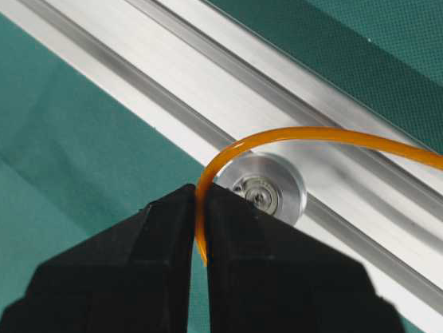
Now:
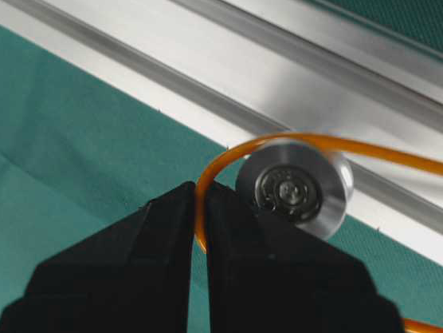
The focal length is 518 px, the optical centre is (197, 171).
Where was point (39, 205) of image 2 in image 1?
[21, 204]
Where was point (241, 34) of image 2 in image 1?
[231, 69]
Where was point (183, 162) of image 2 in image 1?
[163, 179]
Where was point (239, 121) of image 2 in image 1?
[218, 142]
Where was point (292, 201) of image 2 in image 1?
[254, 203]
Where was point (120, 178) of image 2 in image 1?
[103, 187]
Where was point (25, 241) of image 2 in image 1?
[1, 238]
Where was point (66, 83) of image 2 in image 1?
[70, 94]
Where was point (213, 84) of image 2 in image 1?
[201, 107]
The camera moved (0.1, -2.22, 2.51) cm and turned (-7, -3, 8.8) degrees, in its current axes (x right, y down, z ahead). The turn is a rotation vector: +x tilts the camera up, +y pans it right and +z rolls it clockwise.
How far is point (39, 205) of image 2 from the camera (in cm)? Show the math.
Same point in image 1: (21, 204)
Lens distortion: small
With the camera's turn undone = (21, 204) rotated by (7, 3, -8.8) degrees = (53, 165)
Disparity in y = 165 - 205 = -40 px
Pixels from centre = 165 - 171 = -6 px
Depth = (focal length · move down - pixels from centre · move ahead) / disparity = (518 · (-2.22) - (-6) · 2.51) / (-40) = (-1149.96 - (-15.06)) / (-40) = -1134.9 / (-40) = 28.4 cm
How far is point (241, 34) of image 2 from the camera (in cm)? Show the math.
Same point in image 1: (231, 69)
Lens distortion: small
With the camera's turn undone = (231, 69) rotated by (7, 3, -8.8) degrees = (238, -5)
Disparity in y = -5 - 34 = -39 px
Pixels from centre = -5 - 171 = -176 px
Depth = (focal length · move down - pixels from centre · move ahead) / disparity = (518 · (-2.22) - (-176) · 2.51) / (-39) = (-1149.96 - (-441.76)) / (-39) = -708.2 / (-39) = 18.2 cm
